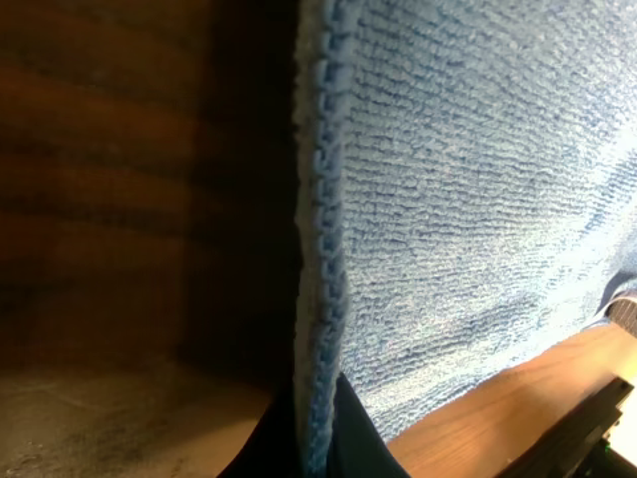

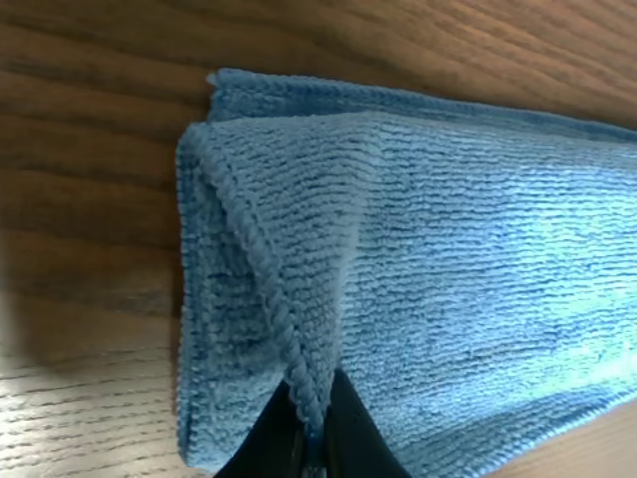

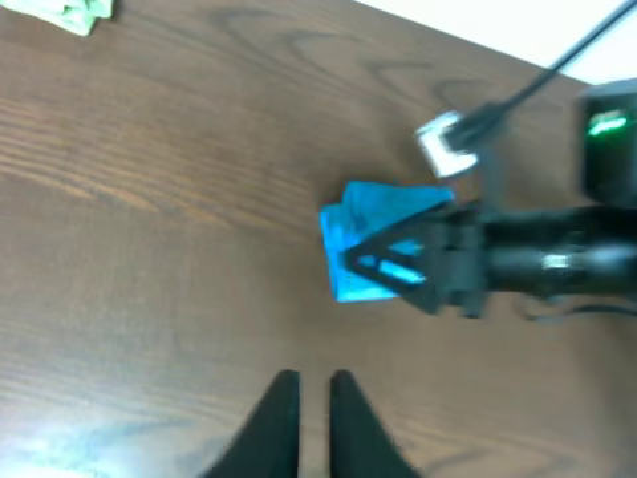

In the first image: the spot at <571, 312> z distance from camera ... 22.0 centimeters.
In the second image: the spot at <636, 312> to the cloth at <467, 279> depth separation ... 5.6 centimeters.
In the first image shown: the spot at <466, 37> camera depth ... 8.2 centimeters.
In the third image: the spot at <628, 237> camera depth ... 24.3 centimeters.
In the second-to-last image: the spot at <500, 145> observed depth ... 14.0 centimeters.
